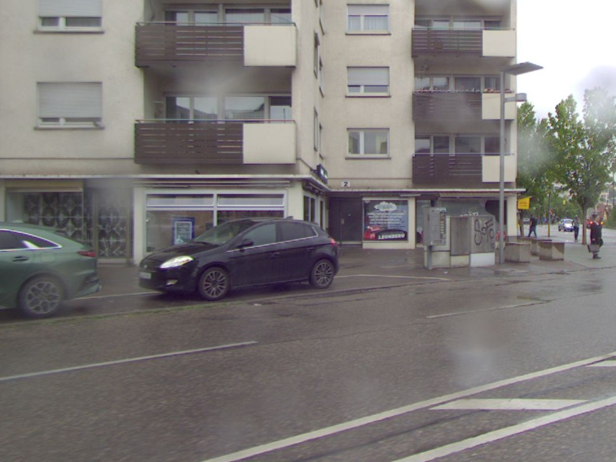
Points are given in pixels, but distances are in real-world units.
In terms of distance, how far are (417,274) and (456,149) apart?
20.9 meters

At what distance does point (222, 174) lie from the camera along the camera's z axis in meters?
19.3

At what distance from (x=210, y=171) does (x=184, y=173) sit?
0.74m

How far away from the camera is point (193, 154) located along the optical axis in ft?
61.7

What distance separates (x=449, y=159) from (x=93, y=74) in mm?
15446

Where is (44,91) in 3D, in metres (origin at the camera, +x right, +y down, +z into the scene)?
(-7.81, -4.04, 19.64)

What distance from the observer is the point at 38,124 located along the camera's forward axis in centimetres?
1961

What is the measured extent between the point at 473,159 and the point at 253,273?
708 inches

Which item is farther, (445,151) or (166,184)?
(445,151)

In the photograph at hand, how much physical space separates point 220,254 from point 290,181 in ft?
23.9

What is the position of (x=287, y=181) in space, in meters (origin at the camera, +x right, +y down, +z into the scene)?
(-0.59, -1.44, 18.93)

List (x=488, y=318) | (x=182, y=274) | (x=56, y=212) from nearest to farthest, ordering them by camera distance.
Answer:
(x=488, y=318) → (x=182, y=274) → (x=56, y=212)

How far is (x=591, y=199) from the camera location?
36824 mm

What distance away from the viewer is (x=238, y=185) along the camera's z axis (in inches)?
752

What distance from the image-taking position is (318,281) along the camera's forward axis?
1357 cm

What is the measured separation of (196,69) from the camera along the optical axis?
20.1 metres

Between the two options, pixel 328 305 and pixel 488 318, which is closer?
pixel 488 318

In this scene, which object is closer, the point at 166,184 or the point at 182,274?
the point at 182,274

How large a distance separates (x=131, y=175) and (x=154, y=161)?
77 centimetres

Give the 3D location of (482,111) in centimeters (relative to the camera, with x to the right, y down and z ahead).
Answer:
(796, -522, 2773)

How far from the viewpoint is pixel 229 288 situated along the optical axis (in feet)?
42.0

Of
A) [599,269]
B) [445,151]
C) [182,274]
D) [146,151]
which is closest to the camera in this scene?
[182,274]

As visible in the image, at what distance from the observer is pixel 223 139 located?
1872 cm
